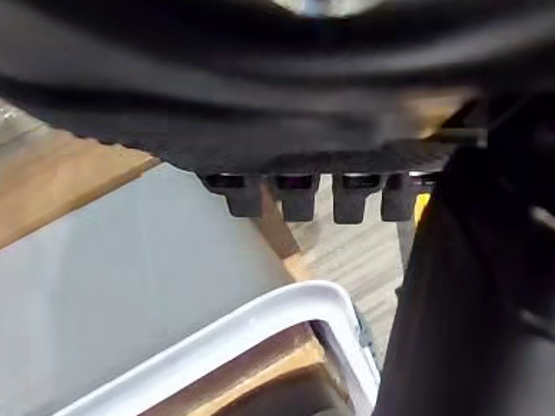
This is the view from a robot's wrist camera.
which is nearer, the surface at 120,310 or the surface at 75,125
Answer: surface at 75,125
